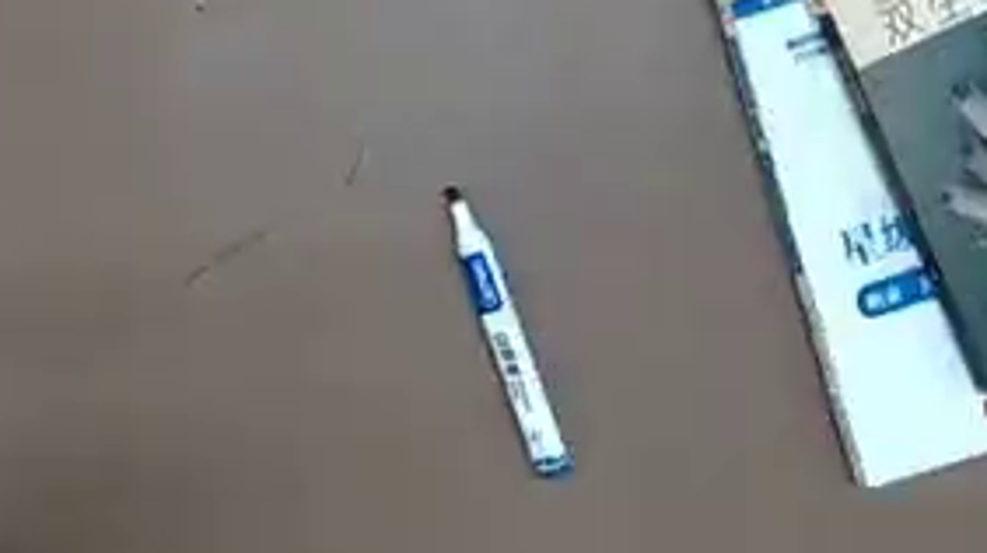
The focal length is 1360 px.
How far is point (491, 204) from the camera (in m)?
0.61
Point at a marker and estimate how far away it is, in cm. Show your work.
Pixel: (484, 271)
Opposite edges: (450, 186), (554, 473)
Apparent size = √((554 - 450)² + (473 - 186)²) = 305 px
Physical size ≈ 13.6 cm
Depth = focal length × physical size / apparent size = 1360 × 13.6 / 305 = 60.6 cm
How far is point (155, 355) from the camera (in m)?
0.61
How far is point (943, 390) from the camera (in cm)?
60.8
